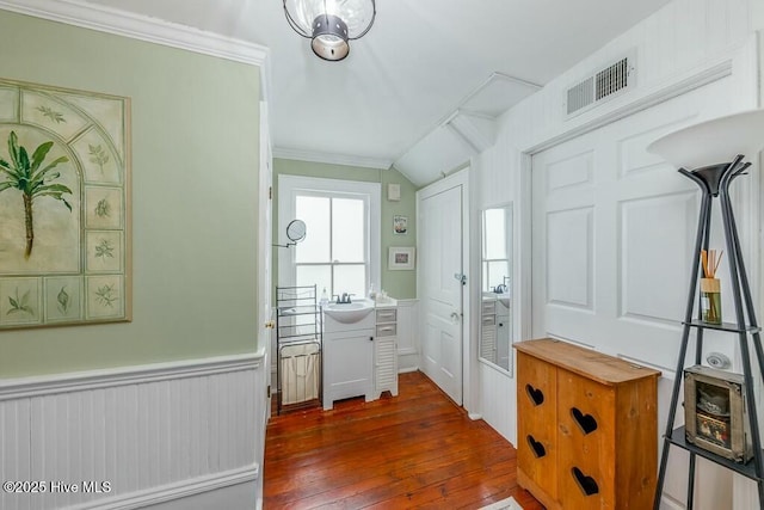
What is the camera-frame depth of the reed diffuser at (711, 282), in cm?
109.4
